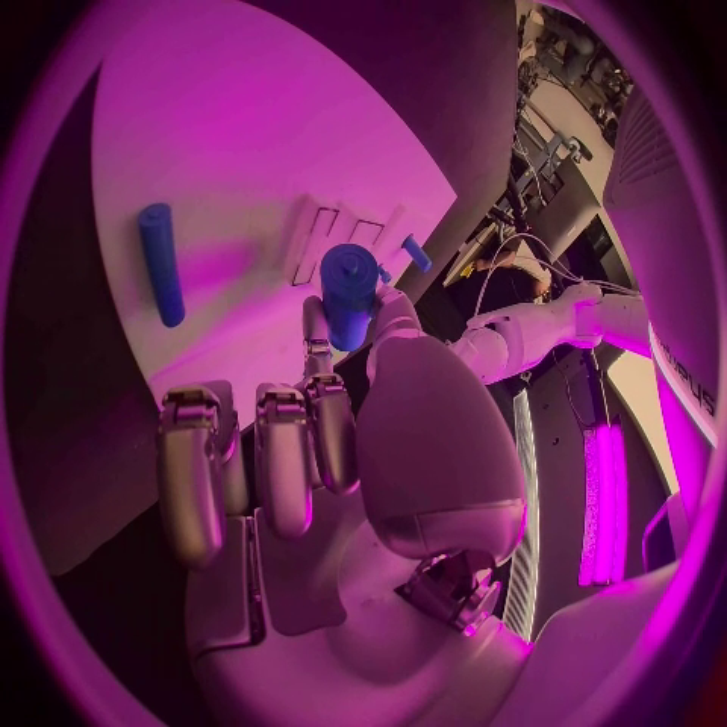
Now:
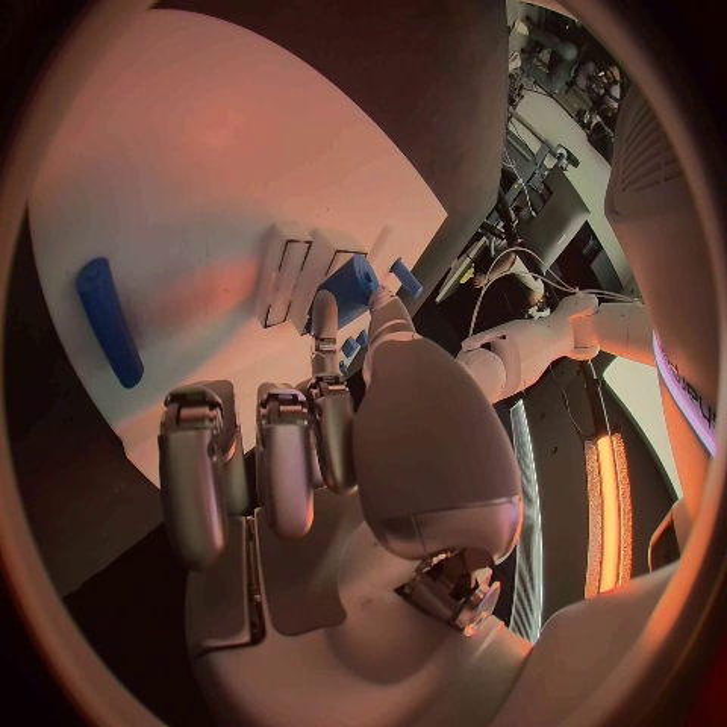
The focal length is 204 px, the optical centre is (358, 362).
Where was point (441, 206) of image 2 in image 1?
[451, 188]
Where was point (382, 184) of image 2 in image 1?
[398, 164]
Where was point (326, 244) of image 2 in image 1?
[350, 214]
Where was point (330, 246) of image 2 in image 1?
[354, 216]
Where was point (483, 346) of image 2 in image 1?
[488, 325]
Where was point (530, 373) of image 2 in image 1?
[533, 354]
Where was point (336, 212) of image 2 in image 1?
[359, 187]
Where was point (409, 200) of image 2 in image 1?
[422, 181]
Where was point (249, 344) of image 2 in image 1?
[275, 302]
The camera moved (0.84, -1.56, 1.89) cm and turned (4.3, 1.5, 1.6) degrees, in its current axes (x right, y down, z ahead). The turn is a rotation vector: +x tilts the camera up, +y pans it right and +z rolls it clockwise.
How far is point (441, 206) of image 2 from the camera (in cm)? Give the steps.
In image 1: (451, 188)
Lens distortion: too large to triangulate
Depth by eye ≈ 23.8 cm
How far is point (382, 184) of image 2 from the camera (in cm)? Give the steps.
In image 1: (398, 164)
Lens distortion: too large to triangulate
Depth by eye ≈ 13.2 cm
